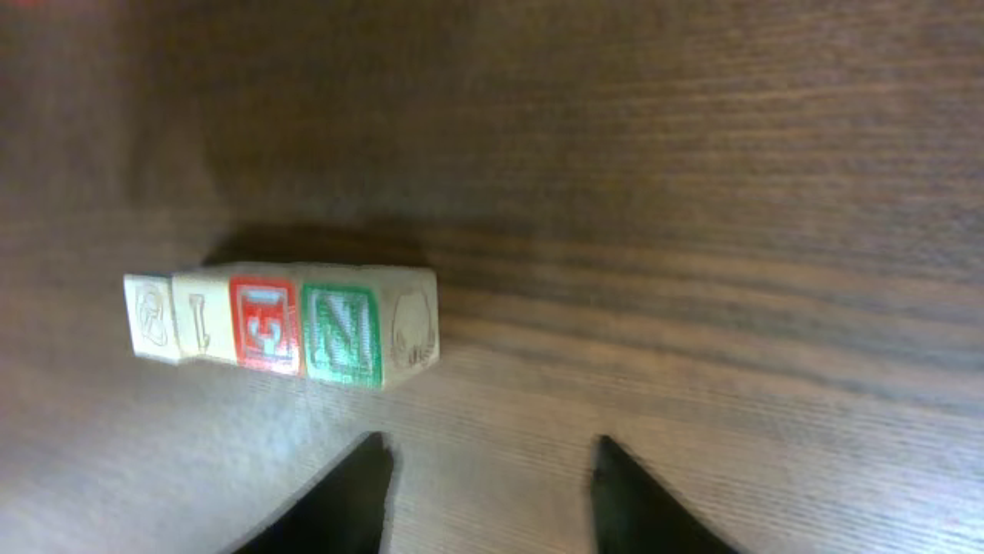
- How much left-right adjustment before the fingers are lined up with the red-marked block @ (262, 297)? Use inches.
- Left: 2.8 in.
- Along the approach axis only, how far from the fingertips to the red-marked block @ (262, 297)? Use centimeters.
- 6.6 cm.
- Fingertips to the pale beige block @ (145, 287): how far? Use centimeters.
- 15.7 cm.
